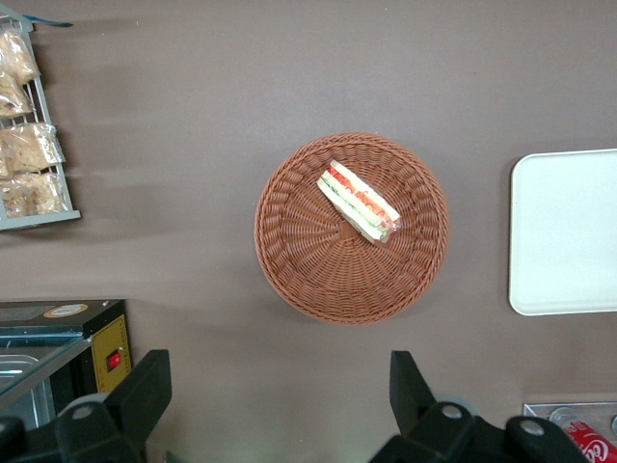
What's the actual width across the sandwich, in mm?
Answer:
In reality, the sandwich is 55 millimeters wide.
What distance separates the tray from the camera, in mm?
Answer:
Relative to the camera, the tray sits at a depth of 606 millimeters.
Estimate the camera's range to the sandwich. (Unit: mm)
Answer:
By my estimate, the sandwich is 522 millimeters from the camera.
